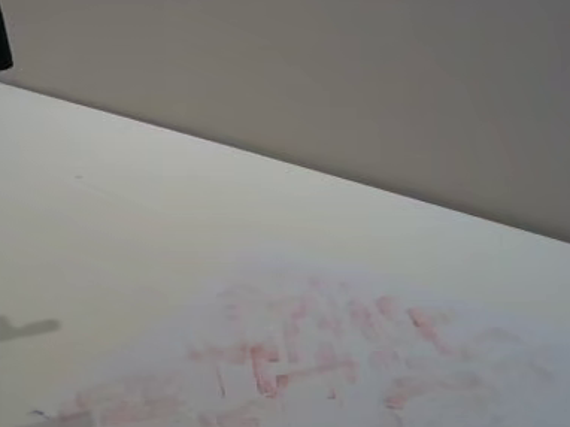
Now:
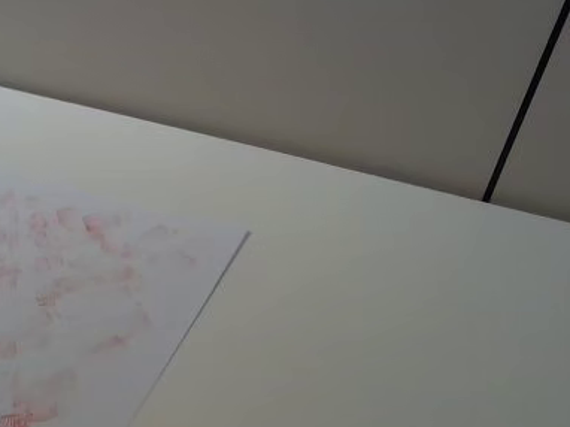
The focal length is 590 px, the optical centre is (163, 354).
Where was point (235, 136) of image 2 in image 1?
[551, 233]
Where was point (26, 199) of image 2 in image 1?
[338, 283]
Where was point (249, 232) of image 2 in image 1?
out of view
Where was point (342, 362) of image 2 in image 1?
out of view
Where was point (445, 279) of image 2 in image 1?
out of view
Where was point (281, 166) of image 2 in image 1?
out of view
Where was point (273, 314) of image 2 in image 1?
out of view
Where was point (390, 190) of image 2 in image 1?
out of view
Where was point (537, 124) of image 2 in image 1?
out of view
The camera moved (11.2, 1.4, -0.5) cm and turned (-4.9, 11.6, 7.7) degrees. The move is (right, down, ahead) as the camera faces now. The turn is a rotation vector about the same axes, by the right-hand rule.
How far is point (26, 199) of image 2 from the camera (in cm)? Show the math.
In image 1: (338, 283)
Lens distortion: small
With the camera's turn undone = (338, 283) rotated by (4.9, -11.6, -7.7) degrees = (202, 220)
Disparity in x = 202 - 26 = 176 px
Pixels from centre = 202 - 163 = 39 px
Depth = (focal length * move right - pixels from centre * move ahead) / disparity = (590 * 11.2 - 39 * (-0.5)) / 176 = (6608 - (-19.5)) / 176 = 6627.5 / 176 = 37.7 cm
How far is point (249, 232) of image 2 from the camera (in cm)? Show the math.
In image 1: out of view, so can't triangulate
Depth by eye ~ 34.7 cm
